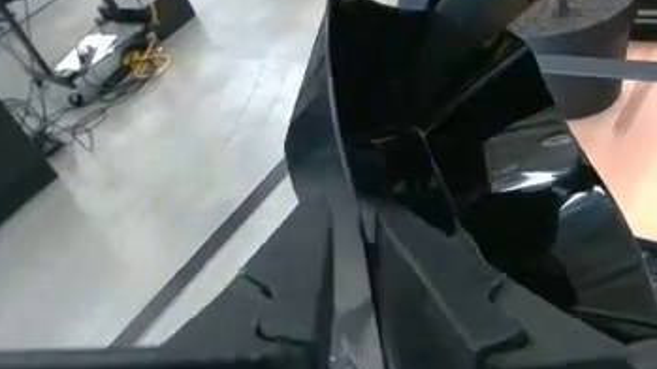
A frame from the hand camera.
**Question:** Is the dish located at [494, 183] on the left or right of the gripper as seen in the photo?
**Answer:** Right.

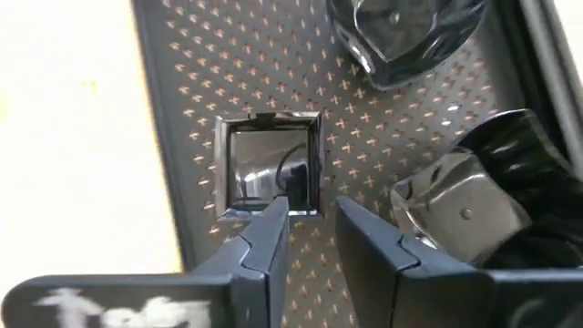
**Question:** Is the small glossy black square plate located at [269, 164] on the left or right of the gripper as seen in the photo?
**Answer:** Left.

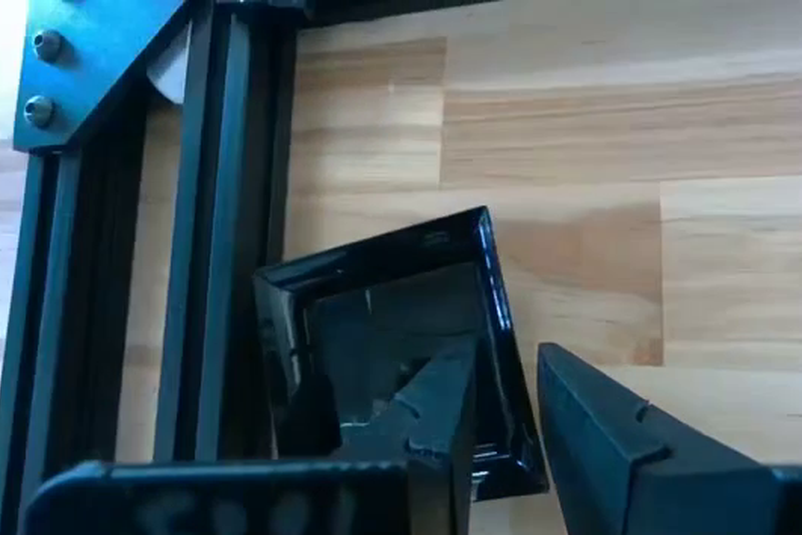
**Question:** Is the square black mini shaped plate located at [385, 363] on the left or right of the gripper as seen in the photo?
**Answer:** Left.

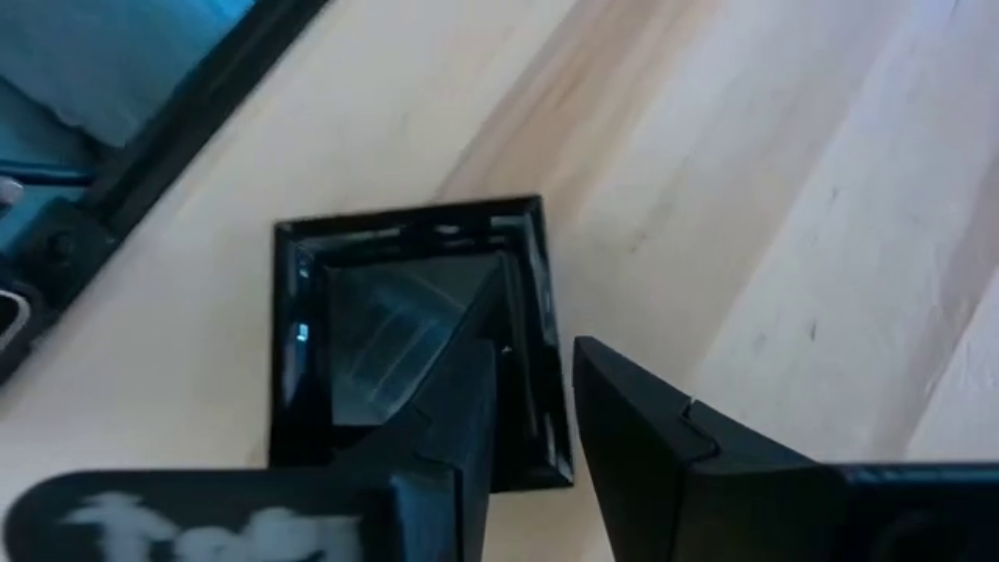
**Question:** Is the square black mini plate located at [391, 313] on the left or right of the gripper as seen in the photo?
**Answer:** Left.

